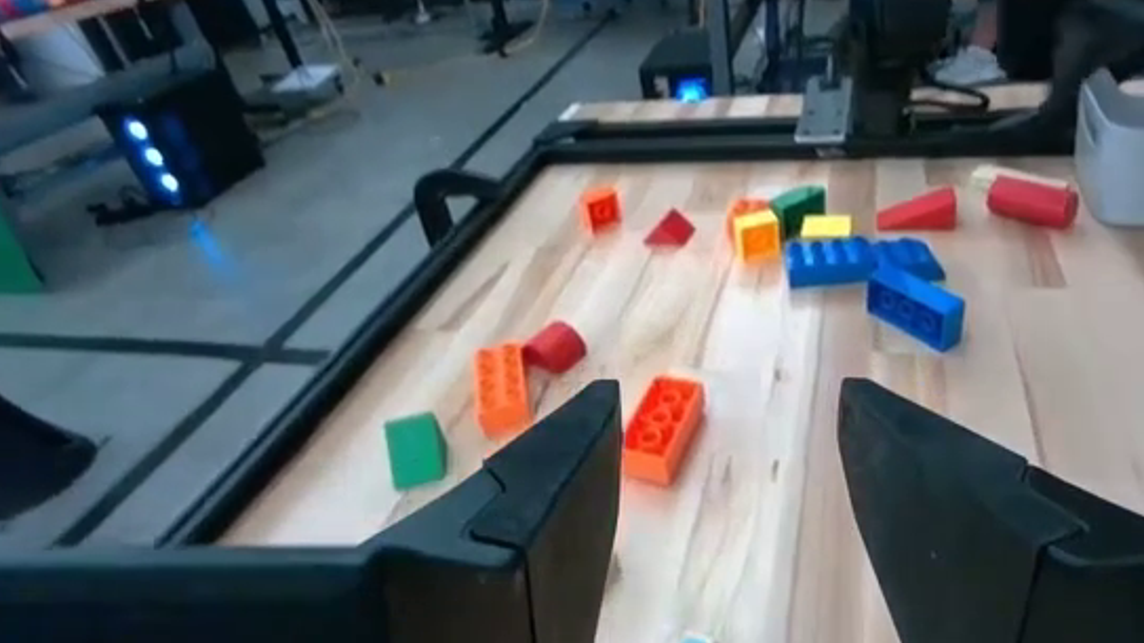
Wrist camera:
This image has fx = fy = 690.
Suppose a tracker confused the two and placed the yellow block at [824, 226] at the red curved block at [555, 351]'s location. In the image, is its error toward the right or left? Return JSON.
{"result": "left"}
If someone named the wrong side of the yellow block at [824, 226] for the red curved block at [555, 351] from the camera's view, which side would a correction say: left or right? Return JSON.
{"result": "left"}
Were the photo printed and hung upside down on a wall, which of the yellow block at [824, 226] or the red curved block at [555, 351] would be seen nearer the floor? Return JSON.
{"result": "the yellow block"}
